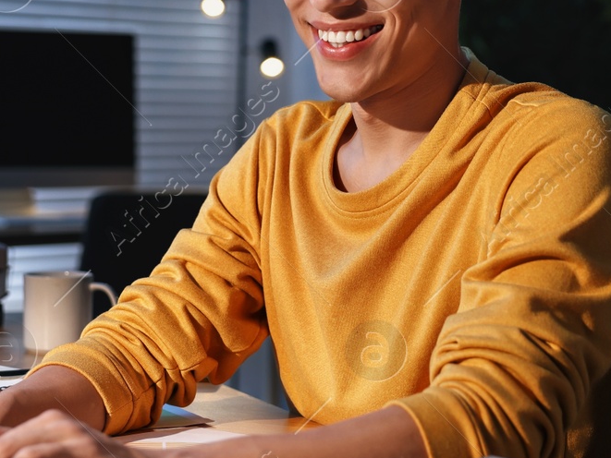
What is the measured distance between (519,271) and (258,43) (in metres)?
4.30

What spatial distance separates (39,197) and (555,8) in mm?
1966

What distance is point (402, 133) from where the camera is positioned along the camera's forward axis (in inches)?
53.2

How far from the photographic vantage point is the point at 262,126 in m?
1.51

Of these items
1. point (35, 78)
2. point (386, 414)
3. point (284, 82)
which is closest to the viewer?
point (386, 414)

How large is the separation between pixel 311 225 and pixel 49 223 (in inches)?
96.9

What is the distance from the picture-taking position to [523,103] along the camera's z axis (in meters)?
1.27

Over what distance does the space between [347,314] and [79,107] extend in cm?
268

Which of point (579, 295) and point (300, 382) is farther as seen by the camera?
point (300, 382)

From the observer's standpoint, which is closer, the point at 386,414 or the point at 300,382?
the point at 386,414

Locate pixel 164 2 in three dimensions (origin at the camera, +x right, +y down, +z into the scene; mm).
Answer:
(-592, -953, 5018)

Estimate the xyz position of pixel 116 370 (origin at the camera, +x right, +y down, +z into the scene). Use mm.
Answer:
(-188, 141, 1201)

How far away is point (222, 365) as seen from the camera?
144 cm

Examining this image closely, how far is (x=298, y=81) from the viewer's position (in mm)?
5240

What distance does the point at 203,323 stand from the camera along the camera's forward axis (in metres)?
1.36

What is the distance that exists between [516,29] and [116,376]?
3494 millimetres

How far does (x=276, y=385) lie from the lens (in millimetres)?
3895

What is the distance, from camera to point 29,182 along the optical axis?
3.74 m

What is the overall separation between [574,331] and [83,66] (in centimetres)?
301

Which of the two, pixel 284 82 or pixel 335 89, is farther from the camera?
pixel 284 82

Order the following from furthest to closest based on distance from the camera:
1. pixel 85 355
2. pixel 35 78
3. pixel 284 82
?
pixel 284 82 → pixel 35 78 → pixel 85 355

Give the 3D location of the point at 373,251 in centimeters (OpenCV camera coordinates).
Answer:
(7, 2, 129)

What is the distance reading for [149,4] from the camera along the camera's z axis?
495cm
